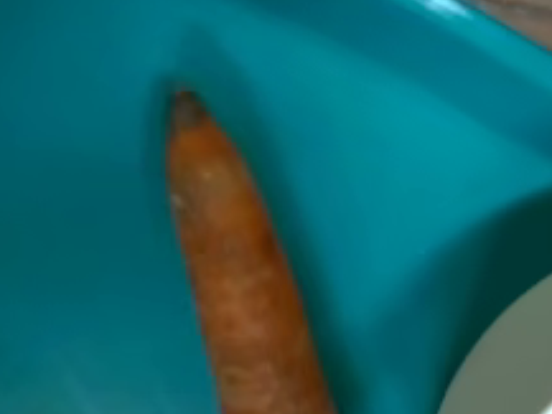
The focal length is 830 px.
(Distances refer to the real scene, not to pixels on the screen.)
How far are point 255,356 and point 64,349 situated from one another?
39mm

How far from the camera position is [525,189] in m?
0.155

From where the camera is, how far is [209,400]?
0.163 meters

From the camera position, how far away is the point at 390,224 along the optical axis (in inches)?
6.10

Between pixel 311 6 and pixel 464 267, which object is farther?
pixel 464 267

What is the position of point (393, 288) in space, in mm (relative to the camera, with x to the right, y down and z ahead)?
(23, 16, 159)

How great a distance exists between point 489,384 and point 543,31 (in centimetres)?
6.4

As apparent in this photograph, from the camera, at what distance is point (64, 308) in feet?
0.506

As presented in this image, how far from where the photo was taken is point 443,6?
0.424ft

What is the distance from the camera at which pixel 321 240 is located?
0.155 meters

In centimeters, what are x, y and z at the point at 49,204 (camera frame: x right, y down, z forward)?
(-3.7, 0.0, 14.8)

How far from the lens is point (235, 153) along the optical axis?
135mm

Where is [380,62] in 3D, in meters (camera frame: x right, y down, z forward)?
(0.018, -0.024, 0.143)

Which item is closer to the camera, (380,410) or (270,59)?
(270,59)

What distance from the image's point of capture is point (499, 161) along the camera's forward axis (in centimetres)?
15.3

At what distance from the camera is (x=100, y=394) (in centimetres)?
16.0

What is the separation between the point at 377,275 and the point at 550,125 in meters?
0.043

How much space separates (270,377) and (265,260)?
20 millimetres

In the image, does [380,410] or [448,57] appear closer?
[448,57]

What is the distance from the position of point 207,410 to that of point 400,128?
6.7 centimetres

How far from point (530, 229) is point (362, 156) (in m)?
0.037
